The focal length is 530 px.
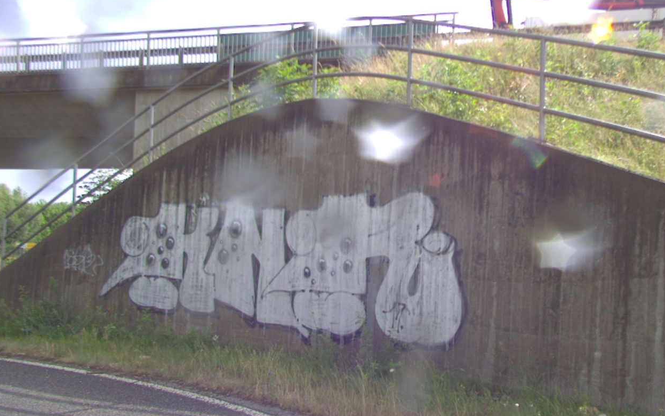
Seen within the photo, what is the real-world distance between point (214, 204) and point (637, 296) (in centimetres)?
648

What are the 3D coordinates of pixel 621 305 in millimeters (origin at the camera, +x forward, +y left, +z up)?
(4897, -2792, -909)

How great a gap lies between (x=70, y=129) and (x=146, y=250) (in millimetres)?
10267

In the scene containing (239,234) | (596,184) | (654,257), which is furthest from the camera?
(239,234)

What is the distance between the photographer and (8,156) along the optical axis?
76.1ft

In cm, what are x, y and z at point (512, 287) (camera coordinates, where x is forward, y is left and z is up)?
(571, -199, -86)

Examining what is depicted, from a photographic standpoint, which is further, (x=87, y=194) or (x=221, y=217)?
(x=87, y=194)

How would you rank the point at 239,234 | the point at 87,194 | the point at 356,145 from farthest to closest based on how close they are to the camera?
1. the point at 87,194
2. the point at 239,234
3. the point at 356,145

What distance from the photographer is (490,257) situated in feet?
19.5

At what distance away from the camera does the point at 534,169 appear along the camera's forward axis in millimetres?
5763

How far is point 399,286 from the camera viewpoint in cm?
673

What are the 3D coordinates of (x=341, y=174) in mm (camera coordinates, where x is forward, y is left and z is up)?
(7561, -141, 449)

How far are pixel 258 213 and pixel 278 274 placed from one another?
1.03m

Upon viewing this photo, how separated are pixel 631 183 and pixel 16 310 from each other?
34.0 ft

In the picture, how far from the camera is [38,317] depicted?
9.83 m

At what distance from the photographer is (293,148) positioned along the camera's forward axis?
8217 mm

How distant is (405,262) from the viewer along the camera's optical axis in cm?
672

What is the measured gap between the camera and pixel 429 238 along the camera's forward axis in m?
6.52

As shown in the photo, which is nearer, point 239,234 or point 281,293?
point 281,293

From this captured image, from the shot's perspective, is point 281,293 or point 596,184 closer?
point 596,184

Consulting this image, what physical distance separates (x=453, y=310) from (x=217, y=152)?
489 cm

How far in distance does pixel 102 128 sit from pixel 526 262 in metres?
15.7

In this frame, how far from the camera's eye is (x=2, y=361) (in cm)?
724
